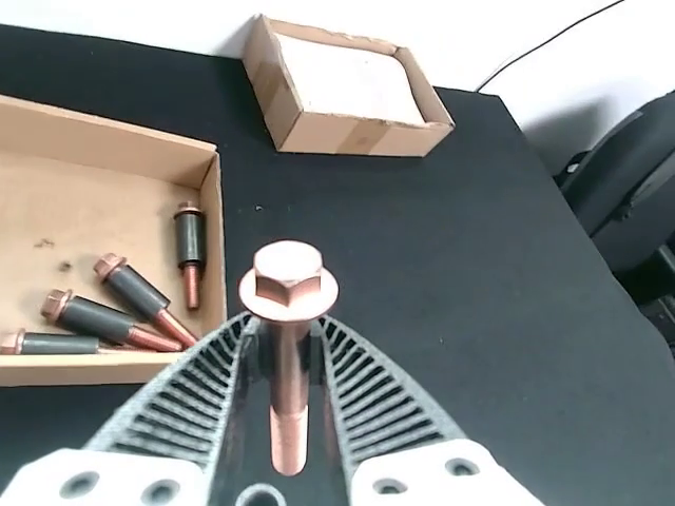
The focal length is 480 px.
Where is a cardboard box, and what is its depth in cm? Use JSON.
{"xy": [299, 131], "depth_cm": 40.1}
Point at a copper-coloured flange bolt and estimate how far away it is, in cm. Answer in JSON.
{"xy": [118, 276], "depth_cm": 27.7}
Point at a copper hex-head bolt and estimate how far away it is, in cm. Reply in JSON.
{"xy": [289, 290], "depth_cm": 10.7}
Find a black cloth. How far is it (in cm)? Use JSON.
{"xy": [462, 260], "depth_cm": 47.6}
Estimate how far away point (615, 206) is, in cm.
82.0
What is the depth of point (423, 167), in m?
0.519
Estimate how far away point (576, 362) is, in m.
0.498
